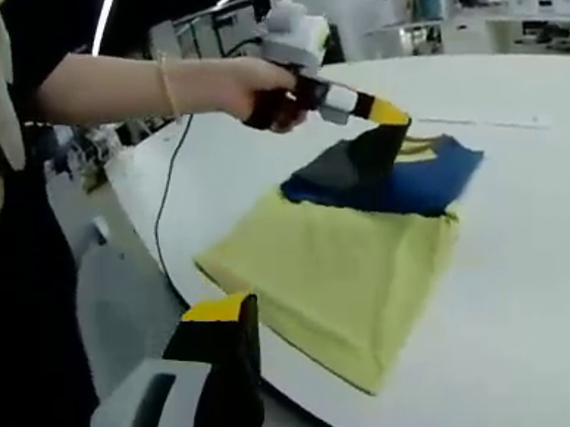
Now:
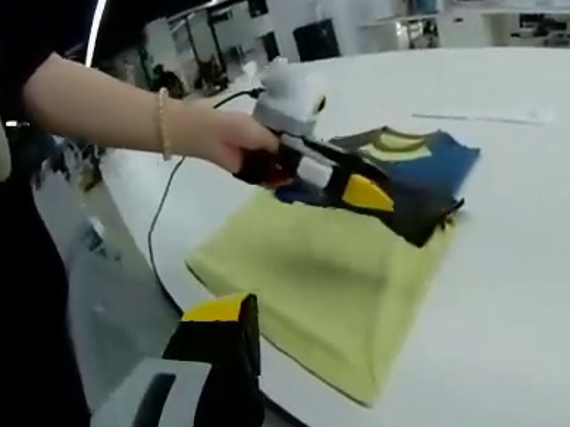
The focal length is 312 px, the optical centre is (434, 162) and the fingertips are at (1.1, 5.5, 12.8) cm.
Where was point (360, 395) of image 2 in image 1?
[365, 384]
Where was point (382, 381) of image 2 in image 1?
[388, 372]
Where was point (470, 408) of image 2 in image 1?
[474, 399]
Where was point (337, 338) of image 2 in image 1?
[343, 330]
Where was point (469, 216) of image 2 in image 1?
[473, 216]
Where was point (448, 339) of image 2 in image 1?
[453, 333]
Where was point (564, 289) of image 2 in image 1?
[565, 288]
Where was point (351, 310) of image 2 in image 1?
[358, 304]
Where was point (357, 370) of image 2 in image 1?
[363, 361]
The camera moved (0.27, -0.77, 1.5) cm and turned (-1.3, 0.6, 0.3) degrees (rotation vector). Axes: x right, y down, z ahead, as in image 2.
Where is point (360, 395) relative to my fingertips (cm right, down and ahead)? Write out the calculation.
Same point in image 1: (365, 384)
Lens distortion: too large to triangulate
Estimated depth ~ 21.0 cm
Right of the camera ~ -6.4 cm
Down from the camera ~ 20.4 cm
From the fingertips = (right, down, depth) - fingertips = (-6.4, 20.4, 21.0) - (1.1, 5.5, 12.8) = (-7.5, 14.9, 8.2) cm
Would the fingertips close on that exact spot? no
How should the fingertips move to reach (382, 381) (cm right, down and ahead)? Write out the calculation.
Same point in image 1: (388, 372)
Lens distortion: too large to triangulate
Estimated depth ~ 22.1 cm
Right of the camera ~ -4.5 cm
Down from the camera ~ 19.3 cm
From the fingertips = (right, down, depth) - fingertips = (-4.5, 19.3, 22.1) - (1.1, 5.5, 12.8) = (-5.6, 13.8, 9.3) cm
Would the fingertips close on that exact spot? no
